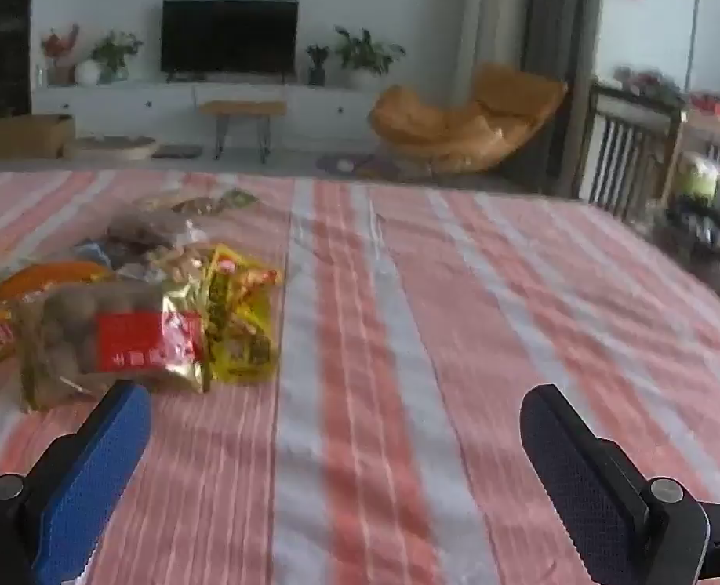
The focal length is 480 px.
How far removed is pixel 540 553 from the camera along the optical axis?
20.5 cm

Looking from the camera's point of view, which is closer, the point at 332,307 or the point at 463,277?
the point at 332,307

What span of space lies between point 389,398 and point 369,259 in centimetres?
24.8

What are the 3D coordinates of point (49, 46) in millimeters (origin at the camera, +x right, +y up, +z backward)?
(-1988, 1542, -2324)

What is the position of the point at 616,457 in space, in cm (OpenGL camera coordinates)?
(4.5, -3.0, -7.3)

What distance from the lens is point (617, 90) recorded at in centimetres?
201.2

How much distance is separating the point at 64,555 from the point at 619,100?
99.99 inches

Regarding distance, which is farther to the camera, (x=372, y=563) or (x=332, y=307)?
(x=332, y=307)

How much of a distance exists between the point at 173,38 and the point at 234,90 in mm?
526

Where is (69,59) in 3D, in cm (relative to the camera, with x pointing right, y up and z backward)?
(-184.7, 145.3, -240.7)

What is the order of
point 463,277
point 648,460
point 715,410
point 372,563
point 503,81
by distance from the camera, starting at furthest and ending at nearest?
point 503,81, point 463,277, point 715,410, point 648,460, point 372,563

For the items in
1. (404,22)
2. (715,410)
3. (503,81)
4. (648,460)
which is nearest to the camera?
(648,460)

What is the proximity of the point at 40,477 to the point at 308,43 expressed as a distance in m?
2.95

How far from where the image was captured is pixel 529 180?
7.906 feet

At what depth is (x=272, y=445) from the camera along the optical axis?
26.8cm

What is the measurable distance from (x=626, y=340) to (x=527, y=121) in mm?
1817

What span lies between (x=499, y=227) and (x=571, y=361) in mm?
367

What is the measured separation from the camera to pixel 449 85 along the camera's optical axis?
2744 millimetres

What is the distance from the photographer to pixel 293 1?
8.089ft

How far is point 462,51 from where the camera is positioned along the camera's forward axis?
2.52 m

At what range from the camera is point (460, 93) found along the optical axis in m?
2.62

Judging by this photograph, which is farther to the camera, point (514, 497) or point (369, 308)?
point (369, 308)

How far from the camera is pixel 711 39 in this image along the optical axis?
2.02m
